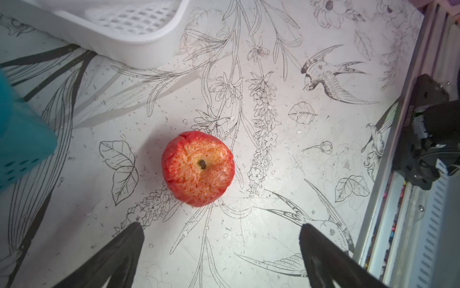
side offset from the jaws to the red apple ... Left by 0.02 m.
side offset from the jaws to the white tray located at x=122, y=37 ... Left by 0.08 m.
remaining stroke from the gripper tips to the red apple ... 0.06 m.
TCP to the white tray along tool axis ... 0.09 m.
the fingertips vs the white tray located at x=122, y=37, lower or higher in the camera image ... Lower.
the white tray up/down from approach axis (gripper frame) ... Up by 0.10 m.
